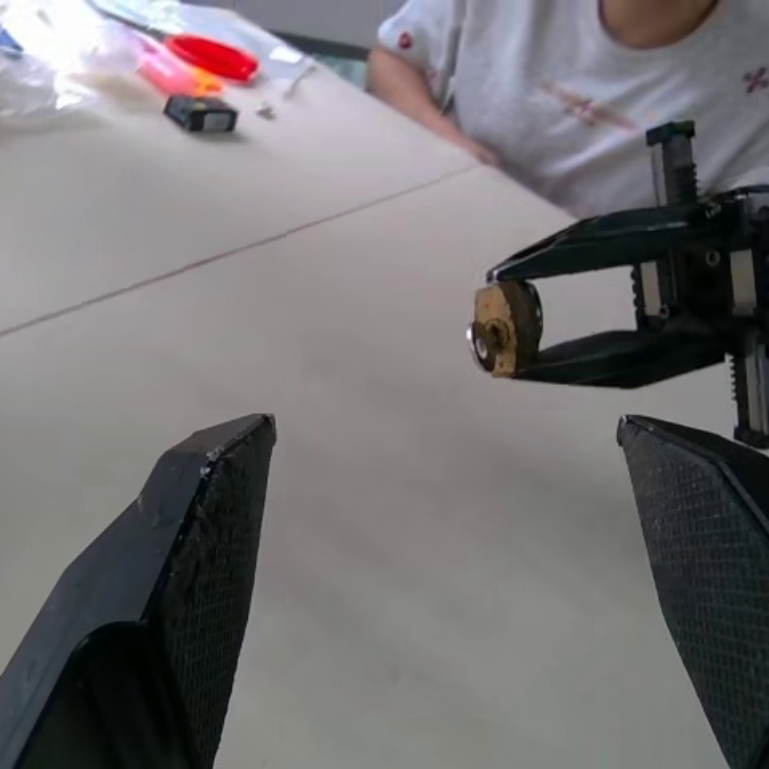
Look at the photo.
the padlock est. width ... 0.02 metres
